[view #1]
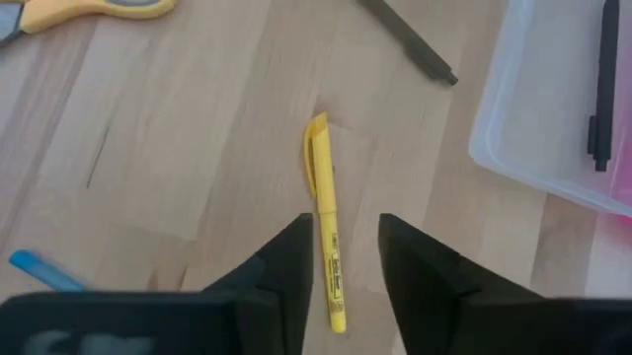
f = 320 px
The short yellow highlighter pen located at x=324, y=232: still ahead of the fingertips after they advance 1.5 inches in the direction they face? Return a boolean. true
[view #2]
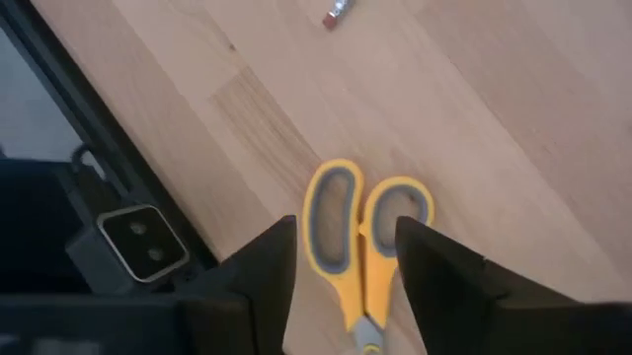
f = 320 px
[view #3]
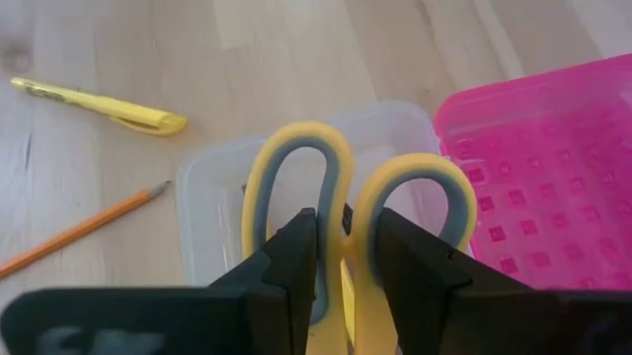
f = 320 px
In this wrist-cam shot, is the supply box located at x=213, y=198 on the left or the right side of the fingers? left
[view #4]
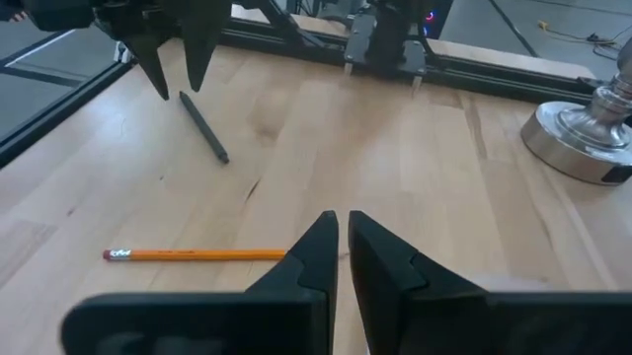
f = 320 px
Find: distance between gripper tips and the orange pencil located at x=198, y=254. 7.1 inches
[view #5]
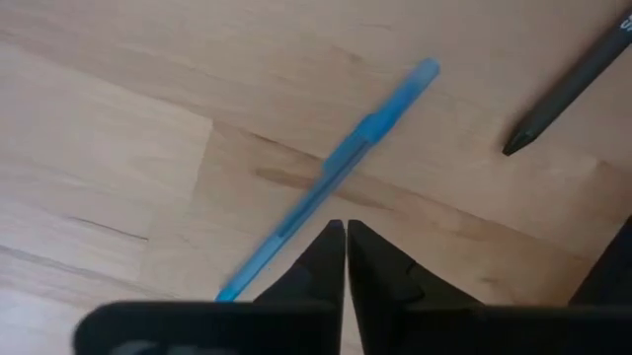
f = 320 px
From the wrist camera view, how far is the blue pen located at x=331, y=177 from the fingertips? 1.7 inches
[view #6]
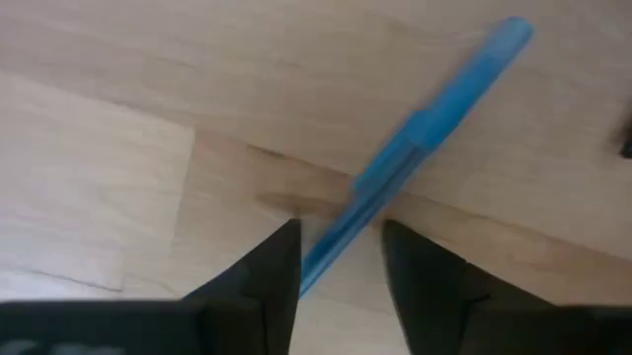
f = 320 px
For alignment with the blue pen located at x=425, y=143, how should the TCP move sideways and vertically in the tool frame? right by 0.9 inches and up by 1.2 inches
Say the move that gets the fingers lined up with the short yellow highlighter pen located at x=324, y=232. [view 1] left by 0.2 inches and down by 1.9 inches
